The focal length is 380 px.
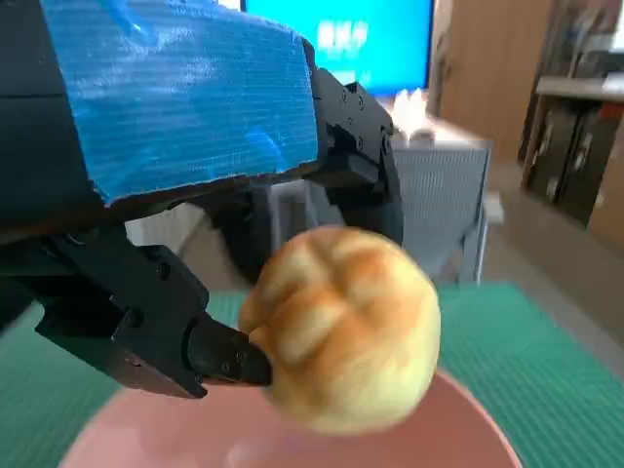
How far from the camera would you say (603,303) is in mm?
1598

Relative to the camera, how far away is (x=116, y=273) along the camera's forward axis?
7.8 cm

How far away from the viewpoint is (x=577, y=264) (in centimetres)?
191.9

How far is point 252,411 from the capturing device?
24.2 centimetres

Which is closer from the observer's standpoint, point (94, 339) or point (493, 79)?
point (94, 339)

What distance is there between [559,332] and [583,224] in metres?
2.340

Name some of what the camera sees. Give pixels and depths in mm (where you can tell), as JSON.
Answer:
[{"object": "roll", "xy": [341, 327]}, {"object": "pink bowl", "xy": [468, 429], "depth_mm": 203}]

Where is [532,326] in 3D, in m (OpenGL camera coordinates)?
(0.245, -0.099, -0.418)

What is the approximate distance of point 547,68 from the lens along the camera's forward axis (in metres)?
2.671

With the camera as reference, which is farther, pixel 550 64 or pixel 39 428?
pixel 550 64

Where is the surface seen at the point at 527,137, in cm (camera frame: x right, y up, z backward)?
(162.9, 73.9, -284.4)

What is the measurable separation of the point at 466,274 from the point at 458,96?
8.438 ft

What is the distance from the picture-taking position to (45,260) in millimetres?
70

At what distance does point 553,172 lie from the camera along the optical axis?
2.552 m

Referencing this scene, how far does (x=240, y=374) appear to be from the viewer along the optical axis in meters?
0.105

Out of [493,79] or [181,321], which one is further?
[493,79]

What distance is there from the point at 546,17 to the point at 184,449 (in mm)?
3342

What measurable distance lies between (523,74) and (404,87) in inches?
86.24
